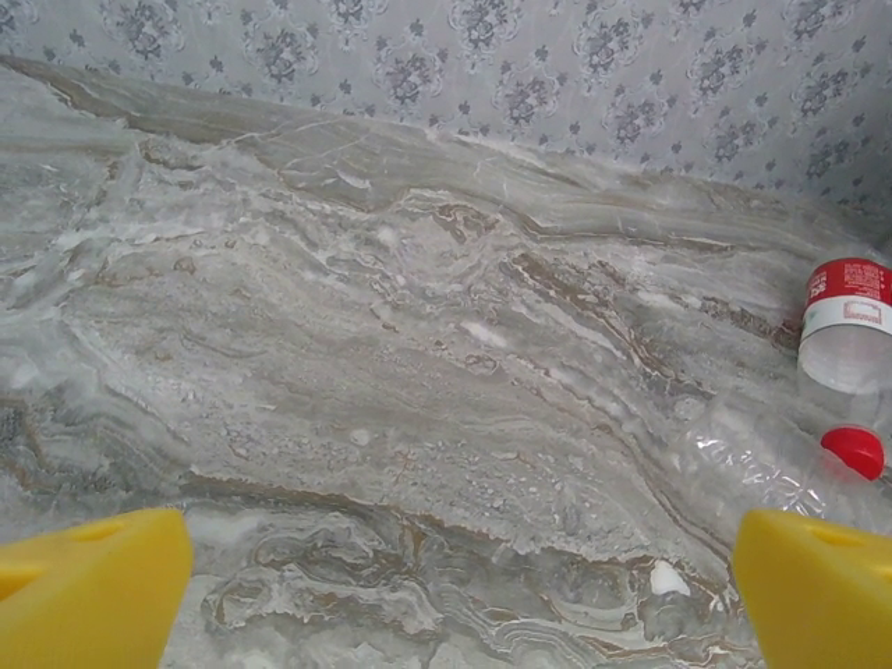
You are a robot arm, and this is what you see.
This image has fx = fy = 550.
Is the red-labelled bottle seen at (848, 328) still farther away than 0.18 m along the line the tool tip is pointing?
yes

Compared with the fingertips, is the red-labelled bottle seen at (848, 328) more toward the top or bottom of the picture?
The red-labelled bottle seen at (848, 328) is nearer the top of the picture than the fingertips.

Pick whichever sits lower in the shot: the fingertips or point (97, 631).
Point (97, 631) is lower in the shot.

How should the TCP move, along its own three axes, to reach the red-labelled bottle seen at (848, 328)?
Move 26.8 cm to the right, 8.4 cm down and 27.3 cm forward.

